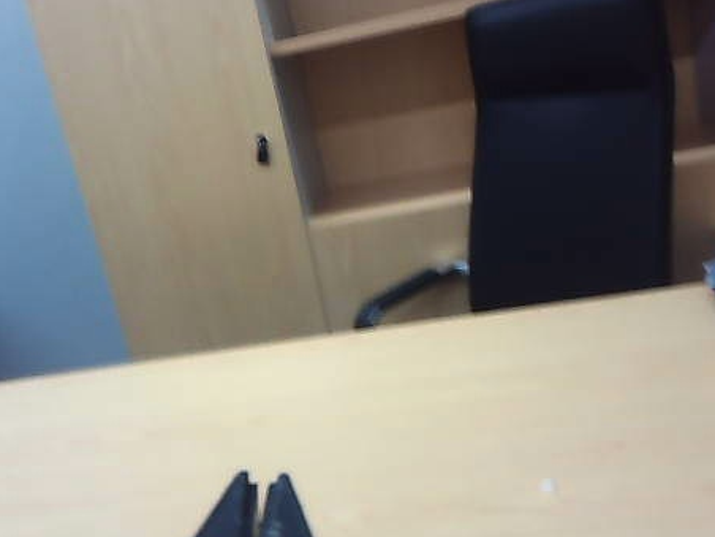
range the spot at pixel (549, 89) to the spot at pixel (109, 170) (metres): 1.04
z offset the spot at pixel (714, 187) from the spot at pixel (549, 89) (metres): 0.22
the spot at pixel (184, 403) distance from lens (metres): 0.96
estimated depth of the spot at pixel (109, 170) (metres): 1.73
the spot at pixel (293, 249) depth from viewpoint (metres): 1.77
